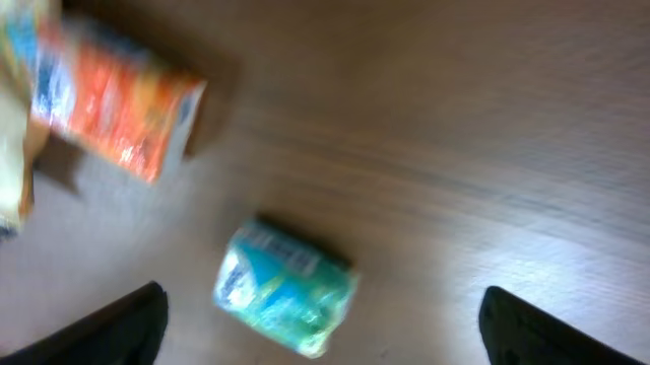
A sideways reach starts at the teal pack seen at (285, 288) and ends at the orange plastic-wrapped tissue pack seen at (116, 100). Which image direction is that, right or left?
left
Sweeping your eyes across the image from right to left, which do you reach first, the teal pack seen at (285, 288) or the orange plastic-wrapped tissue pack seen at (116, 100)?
the teal pack
